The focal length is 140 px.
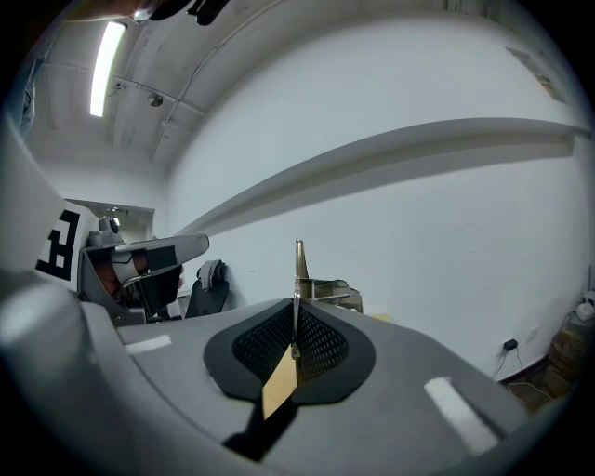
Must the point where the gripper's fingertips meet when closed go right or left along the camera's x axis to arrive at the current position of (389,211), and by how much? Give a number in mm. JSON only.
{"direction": "right", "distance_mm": 413}

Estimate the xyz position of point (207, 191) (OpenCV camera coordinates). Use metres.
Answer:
(-0.797, -0.385, 1.073)

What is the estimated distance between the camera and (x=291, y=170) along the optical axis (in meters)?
0.671

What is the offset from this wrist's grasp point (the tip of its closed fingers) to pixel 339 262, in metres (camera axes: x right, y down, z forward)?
(0.210, 0.084, 0.569)

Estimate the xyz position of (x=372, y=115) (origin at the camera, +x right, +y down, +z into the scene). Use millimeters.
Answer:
(312, -509, 451)

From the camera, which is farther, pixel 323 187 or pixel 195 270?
pixel 195 270

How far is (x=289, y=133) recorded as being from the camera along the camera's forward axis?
2.160 feet

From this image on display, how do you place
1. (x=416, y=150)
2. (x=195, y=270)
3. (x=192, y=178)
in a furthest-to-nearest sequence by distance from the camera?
(x=195, y=270)
(x=192, y=178)
(x=416, y=150)

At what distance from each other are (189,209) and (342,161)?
1.570 metres

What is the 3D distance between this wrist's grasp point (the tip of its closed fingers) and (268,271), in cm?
83.7

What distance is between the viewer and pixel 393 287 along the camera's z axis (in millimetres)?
546

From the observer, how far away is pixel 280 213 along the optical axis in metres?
0.859

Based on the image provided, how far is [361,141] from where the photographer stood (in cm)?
49.2

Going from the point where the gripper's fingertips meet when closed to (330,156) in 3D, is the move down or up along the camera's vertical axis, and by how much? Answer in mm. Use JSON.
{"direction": "up", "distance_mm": 412}

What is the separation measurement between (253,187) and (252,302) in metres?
0.821

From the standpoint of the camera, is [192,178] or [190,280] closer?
[192,178]

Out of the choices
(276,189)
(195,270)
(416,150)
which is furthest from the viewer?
(195,270)

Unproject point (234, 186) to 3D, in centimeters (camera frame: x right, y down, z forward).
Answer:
(-42.8, -32.4, 86.1)

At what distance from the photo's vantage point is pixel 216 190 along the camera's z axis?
39.09 inches

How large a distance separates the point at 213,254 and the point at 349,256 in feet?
4.106

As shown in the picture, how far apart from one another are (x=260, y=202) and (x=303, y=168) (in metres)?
0.417

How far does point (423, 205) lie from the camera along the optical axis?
0.490m

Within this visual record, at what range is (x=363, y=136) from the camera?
1.551ft

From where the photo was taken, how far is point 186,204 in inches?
53.85

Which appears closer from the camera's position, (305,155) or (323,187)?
(305,155)

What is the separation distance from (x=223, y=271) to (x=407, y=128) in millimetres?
1524

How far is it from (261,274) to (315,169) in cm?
74.0
